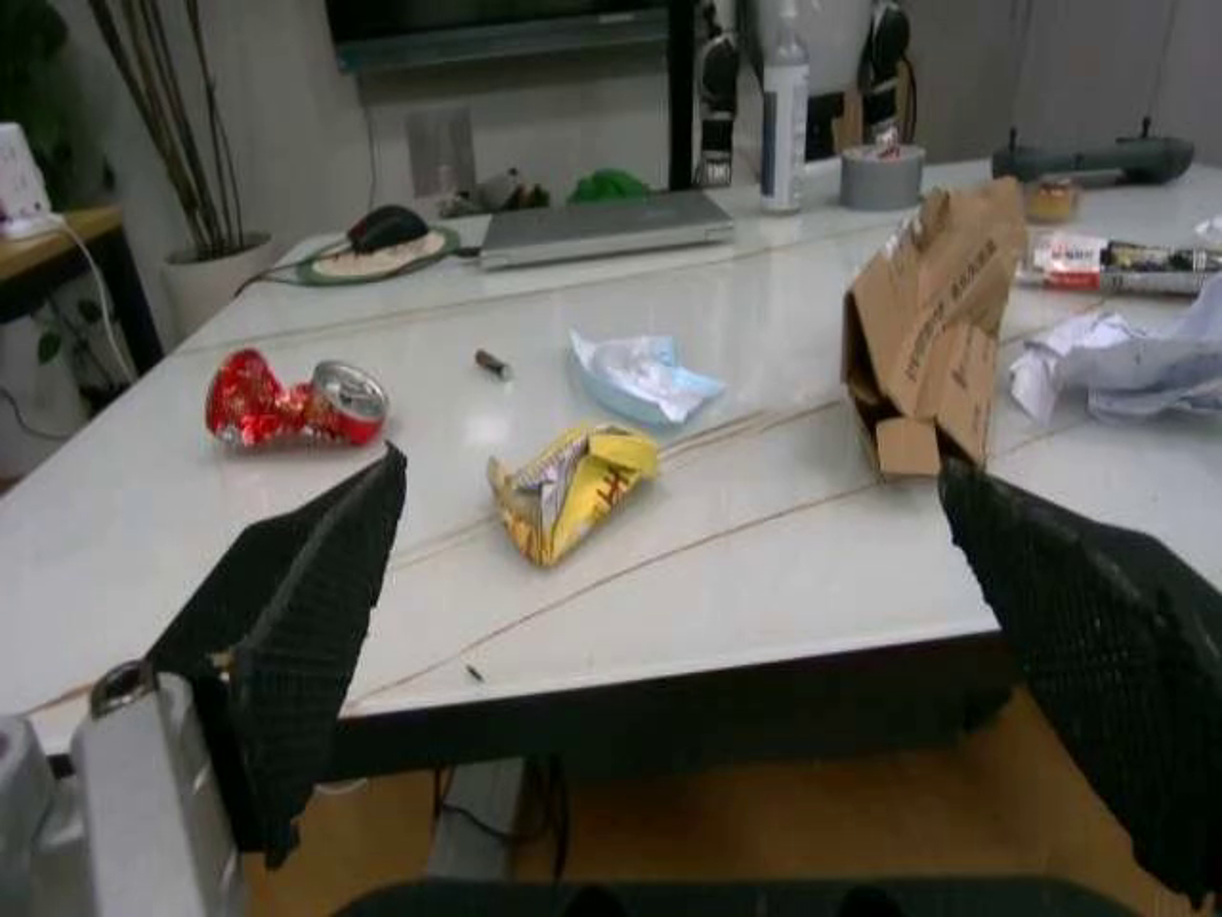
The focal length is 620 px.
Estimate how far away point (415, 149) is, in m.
1.946
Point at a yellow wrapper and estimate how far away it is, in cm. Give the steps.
Position in the image: (571, 488)
Endpoints: (500, 521), (659, 461)
Size in pixels = √((659 - 500)² + (521 - 461)²) = 170 px
True size ≈ 9.6 cm
Distance = focal length · true size / size in pixels = 620 · 9.6 / 170 = 35.0 cm
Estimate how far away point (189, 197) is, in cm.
220.8
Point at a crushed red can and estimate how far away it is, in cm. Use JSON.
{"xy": [296, 402], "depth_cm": 45.1}
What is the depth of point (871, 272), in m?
0.379
